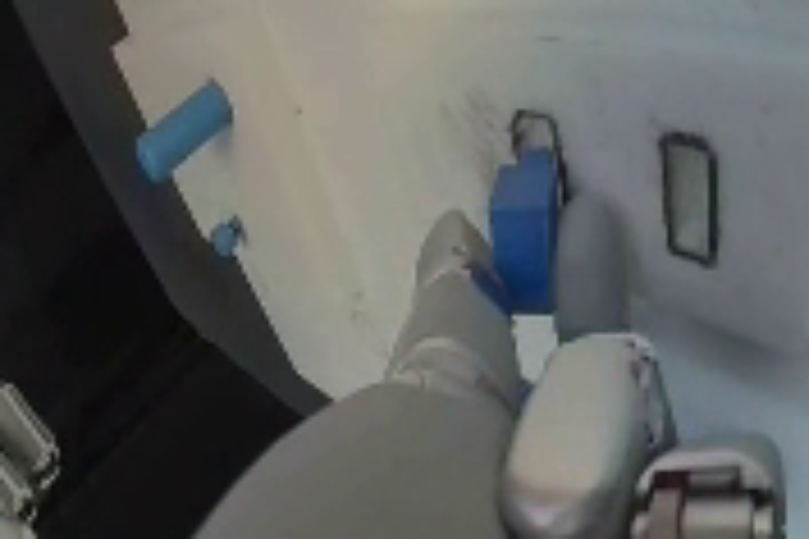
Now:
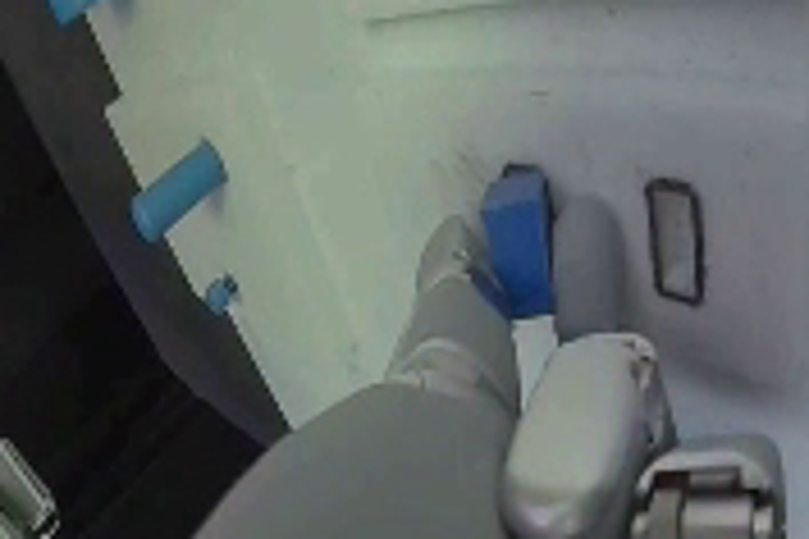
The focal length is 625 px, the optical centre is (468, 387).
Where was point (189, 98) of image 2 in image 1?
[196, 35]
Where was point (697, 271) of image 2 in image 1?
[710, 231]
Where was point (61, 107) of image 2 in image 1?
[68, 44]
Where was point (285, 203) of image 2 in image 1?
[291, 145]
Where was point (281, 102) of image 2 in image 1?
[287, 42]
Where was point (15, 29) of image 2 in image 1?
out of view
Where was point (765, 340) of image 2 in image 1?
[778, 306]
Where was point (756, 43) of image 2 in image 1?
out of view
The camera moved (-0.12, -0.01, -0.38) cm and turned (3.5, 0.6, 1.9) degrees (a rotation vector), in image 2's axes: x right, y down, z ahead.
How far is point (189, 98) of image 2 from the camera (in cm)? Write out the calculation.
In image 1: (196, 35)
Lens distortion: too large to triangulate
Estimated depth ~ 22.4 cm
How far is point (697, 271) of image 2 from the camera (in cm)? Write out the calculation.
In image 1: (710, 231)
Lens distortion: too large to triangulate
Estimated depth ~ 12.4 cm
